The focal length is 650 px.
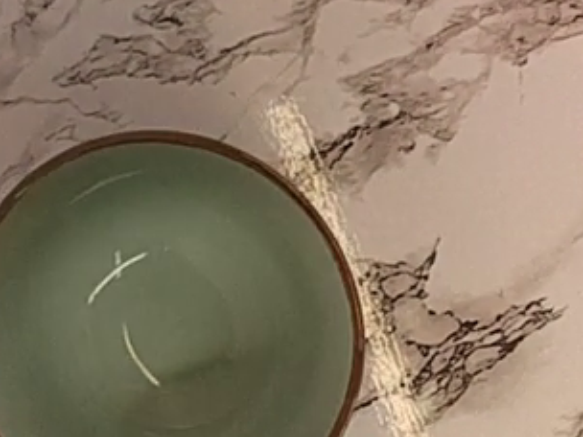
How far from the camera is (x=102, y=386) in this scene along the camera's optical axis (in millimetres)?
208

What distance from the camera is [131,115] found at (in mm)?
245

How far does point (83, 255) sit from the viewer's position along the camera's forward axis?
0.656 ft

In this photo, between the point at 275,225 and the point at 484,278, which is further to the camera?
the point at 484,278

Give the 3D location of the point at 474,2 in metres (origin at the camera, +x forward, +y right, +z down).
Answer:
(0.247, 0.075, -0.087)

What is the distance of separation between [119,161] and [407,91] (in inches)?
4.62

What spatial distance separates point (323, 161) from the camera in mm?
243

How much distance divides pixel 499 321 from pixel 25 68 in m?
0.214

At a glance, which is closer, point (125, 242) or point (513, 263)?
point (125, 242)

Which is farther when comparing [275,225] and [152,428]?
[152,428]

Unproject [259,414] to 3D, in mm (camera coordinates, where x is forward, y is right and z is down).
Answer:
(202, -10, 63)

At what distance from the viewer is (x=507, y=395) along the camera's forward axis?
0.235m

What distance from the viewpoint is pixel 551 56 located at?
0.806 feet

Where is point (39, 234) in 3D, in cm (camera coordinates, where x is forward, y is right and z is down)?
(18.8, -7.7, 0.5)

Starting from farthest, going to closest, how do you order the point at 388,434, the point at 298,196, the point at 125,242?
the point at 388,434, the point at 125,242, the point at 298,196

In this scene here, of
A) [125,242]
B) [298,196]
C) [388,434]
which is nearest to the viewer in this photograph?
[298,196]

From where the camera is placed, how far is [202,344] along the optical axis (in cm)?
21.6

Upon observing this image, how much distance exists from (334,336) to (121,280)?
75 millimetres

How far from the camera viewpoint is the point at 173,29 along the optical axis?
0.247m

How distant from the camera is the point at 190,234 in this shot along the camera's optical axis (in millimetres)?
205

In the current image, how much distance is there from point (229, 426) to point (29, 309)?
7.5 cm

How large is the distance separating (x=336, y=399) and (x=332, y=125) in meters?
0.109

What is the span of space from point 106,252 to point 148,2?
10.8cm
